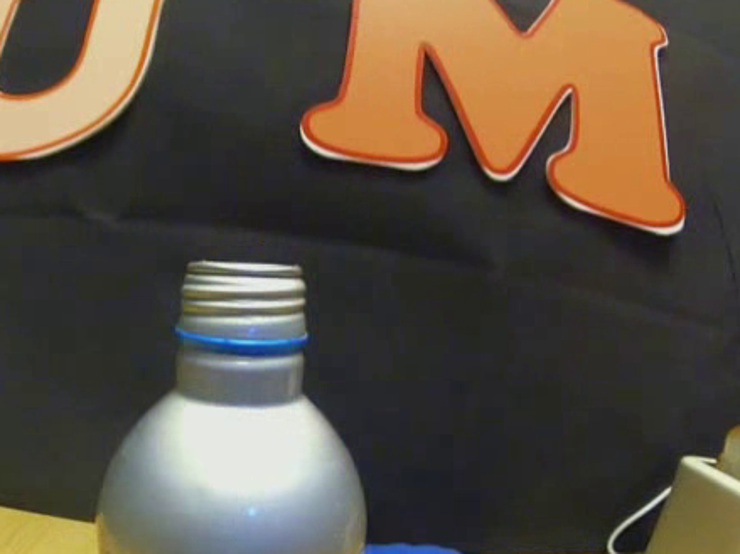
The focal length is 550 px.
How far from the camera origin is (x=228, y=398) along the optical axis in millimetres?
94

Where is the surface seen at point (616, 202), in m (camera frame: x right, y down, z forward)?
(0.210, -0.081, 0.421)

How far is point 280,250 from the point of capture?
0.361 metres

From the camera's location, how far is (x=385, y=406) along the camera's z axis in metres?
0.375

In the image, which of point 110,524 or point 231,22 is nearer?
point 110,524

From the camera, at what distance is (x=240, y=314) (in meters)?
0.095

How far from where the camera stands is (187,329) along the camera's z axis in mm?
96

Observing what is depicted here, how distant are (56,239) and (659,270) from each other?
1.607 feet

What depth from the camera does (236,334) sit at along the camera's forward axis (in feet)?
0.306

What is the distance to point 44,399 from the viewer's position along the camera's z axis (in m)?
0.332

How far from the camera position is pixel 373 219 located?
373 mm

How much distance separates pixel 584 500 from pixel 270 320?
1.476 feet

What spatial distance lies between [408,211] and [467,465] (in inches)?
8.61

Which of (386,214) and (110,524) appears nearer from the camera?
(110,524)

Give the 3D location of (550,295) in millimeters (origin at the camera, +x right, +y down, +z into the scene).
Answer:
(141, 9, 406)

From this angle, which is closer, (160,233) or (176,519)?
(176,519)

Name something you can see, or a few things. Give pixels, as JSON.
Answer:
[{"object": "silver water bottle", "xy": [231, 529]}]

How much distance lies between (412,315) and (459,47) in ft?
0.801
